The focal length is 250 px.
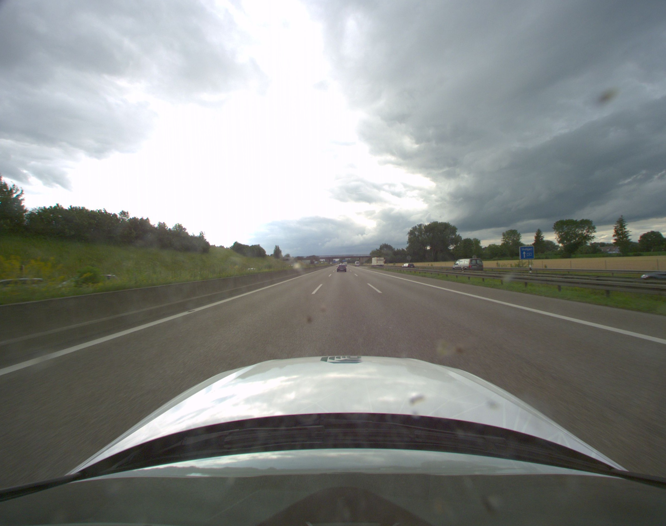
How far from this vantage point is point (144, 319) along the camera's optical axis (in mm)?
7179

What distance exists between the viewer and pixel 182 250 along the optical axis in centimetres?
6369

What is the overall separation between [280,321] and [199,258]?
68.8 metres

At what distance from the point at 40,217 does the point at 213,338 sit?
2015 inches

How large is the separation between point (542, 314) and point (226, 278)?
13.4 meters

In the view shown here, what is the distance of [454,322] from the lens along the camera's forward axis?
6.27m

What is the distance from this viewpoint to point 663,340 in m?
4.68

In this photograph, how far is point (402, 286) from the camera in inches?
647

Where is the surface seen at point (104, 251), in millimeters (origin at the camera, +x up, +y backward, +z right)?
(1679, -41070, -38390)

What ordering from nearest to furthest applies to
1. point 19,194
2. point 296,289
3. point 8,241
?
point 296,289 → point 8,241 → point 19,194

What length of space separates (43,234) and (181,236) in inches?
1152

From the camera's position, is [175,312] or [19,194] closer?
[175,312]

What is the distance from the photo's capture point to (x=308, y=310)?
27.1 feet

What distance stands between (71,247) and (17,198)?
28.1 ft

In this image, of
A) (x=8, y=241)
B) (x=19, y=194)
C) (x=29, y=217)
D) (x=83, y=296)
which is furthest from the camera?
(x=29, y=217)

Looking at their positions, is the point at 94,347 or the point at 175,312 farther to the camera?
the point at 175,312

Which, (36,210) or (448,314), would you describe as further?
(36,210)

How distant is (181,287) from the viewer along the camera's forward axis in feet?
30.2

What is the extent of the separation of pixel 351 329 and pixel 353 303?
12.3 feet

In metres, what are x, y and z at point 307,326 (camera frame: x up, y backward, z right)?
(-1.58, -6.16, -0.75)

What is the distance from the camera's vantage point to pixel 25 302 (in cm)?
483

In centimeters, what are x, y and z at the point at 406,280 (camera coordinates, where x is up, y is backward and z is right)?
(-163, -2151, 595)

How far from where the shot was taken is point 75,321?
17.8ft
